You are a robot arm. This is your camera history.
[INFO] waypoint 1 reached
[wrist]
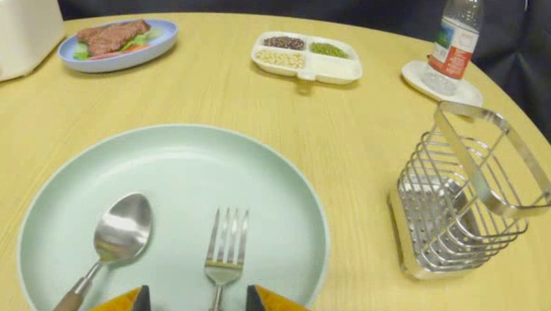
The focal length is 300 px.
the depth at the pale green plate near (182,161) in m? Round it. 0.24 m
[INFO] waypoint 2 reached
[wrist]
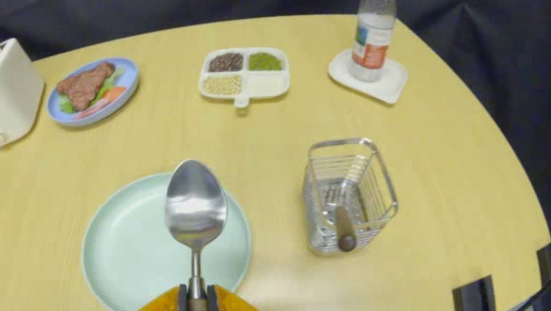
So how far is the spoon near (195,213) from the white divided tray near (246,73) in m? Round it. 0.41 m
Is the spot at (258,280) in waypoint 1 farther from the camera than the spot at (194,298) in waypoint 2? yes
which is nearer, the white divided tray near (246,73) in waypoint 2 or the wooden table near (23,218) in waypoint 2 the wooden table
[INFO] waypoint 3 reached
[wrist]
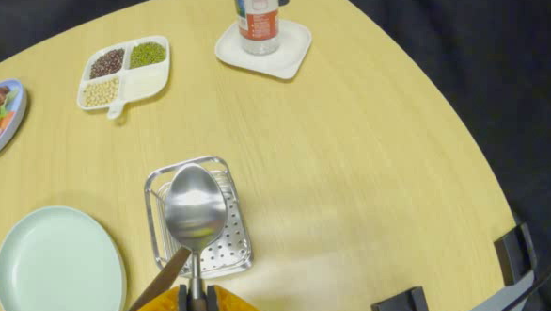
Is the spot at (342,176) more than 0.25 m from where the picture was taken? yes
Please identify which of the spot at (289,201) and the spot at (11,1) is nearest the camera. the spot at (289,201)
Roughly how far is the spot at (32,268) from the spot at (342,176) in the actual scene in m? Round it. 0.41 m
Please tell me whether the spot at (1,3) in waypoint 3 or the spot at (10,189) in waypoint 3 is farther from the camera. the spot at (1,3) in waypoint 3
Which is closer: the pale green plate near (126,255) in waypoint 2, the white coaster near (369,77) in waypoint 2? the pale green plate
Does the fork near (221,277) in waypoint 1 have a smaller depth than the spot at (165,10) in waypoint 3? yes
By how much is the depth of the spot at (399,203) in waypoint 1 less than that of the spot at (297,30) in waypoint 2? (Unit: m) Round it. 0.44 m
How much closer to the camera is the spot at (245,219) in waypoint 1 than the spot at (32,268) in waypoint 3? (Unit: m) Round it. 0.06 m
